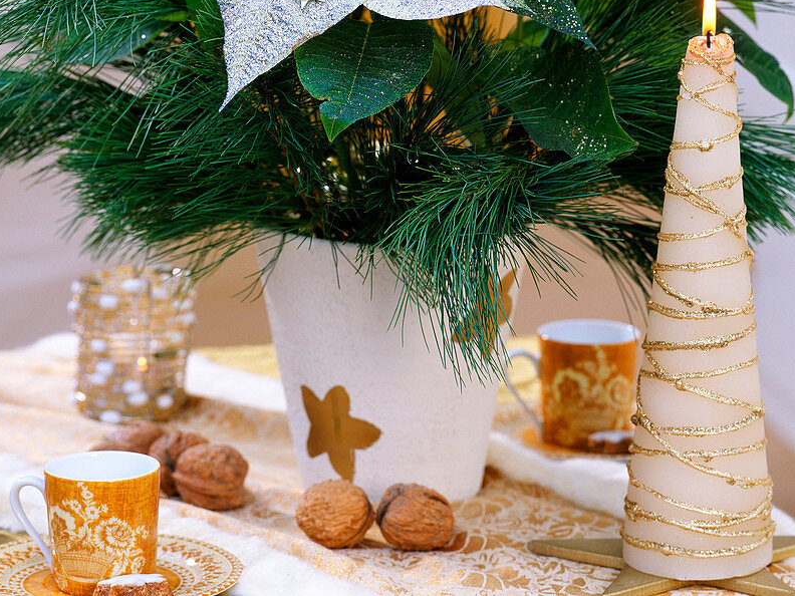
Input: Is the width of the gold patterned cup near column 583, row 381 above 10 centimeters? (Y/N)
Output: N
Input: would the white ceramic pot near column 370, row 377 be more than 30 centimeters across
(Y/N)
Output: N
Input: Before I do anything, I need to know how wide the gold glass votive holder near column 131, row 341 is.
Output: 6.8 centimeters
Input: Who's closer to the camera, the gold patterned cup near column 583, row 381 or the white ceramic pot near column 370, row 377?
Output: the white ceramic pot
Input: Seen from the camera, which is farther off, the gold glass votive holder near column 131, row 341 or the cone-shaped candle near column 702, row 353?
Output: the gold glass votive holder
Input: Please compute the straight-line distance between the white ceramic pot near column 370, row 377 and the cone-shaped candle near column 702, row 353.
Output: 16.7 centimeters
